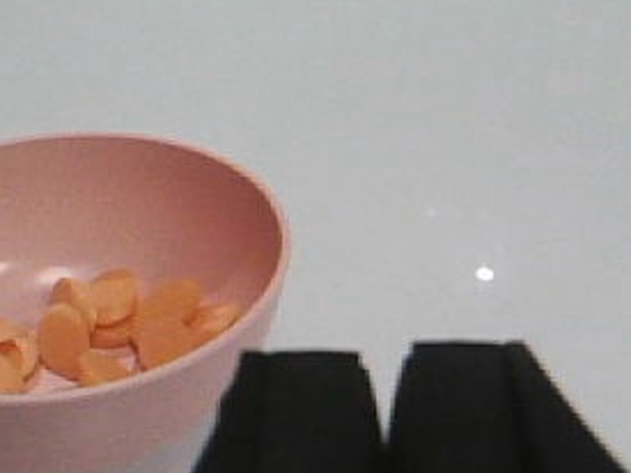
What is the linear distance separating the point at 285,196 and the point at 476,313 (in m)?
0.104

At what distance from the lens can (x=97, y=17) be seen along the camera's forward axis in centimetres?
62.0

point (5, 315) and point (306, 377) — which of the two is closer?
point (306, 377)

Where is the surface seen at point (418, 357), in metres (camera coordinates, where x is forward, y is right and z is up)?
(0.105, 0.010, -0.011)

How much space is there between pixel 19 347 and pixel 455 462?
0.298 metres

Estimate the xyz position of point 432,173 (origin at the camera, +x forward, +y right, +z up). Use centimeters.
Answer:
(49.1, 5.1, 2.7)

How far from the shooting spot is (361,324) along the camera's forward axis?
1.319ft

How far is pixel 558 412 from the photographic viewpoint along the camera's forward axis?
0.100m

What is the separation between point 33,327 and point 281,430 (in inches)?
11.79

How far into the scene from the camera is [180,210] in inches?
15.51

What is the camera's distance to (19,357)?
0.368 metres

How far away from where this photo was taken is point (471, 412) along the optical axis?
3.81 inches

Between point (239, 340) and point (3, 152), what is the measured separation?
0.126 m

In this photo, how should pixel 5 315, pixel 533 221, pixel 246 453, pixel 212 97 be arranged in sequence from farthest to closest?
pixel 212 97, pixel 533 221, pixel 5 315, pixel 246 453

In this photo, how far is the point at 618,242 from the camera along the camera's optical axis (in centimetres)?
45.2

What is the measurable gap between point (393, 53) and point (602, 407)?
0.274 m

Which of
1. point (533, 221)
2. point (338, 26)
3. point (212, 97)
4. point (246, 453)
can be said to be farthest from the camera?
point (338, 26)

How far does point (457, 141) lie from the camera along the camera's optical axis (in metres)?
0.517

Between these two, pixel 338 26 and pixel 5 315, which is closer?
pixel 5 315

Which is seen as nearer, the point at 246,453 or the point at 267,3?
the point at 246,453

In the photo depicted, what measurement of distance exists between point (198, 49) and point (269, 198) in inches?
9.52

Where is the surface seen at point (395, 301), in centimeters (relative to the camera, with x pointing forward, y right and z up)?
(41.3, 2.9, -2.4)

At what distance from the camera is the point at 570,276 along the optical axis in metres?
0.431
